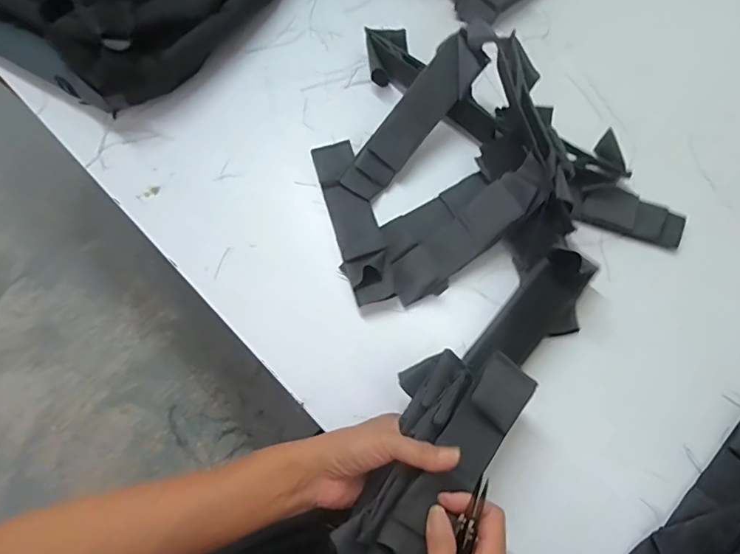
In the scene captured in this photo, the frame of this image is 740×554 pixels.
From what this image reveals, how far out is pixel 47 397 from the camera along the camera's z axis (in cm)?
143.4

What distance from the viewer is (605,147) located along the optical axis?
18.77 inches

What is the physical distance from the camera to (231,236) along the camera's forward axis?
55.6cm

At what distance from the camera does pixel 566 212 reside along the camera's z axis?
1.462 ft

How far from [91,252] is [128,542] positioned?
1553mm

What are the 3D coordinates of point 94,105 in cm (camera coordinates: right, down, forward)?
(-33.8, -21.0, 66.3)

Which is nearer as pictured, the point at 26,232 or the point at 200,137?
the point at 200,137

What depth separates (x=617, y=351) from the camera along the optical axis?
0.449 metres

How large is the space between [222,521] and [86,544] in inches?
2.93

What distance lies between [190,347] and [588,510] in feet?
3.862

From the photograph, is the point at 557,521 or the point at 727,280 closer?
the point at 557,521

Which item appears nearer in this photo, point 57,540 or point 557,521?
point 57,540

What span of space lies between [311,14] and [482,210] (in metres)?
0.389

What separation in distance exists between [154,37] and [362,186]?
0.951ft

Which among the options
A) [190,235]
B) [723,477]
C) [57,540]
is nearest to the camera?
[57,540]

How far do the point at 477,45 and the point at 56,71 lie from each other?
0.496 m

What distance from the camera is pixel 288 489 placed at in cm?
33.5

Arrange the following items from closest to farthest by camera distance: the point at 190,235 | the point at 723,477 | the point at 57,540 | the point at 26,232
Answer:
1. the point at 57,540
2. the point at 723,477
3. the point at 190,235
4. the point at 26,232

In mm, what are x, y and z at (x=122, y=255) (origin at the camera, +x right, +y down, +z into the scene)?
(-731, -55, 1558)

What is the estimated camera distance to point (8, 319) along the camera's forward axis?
5.262ft

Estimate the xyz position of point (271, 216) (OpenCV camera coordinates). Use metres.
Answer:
(-0.104, -0.064, 0.552)

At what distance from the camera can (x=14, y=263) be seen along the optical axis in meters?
1.710

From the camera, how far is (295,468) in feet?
1.107
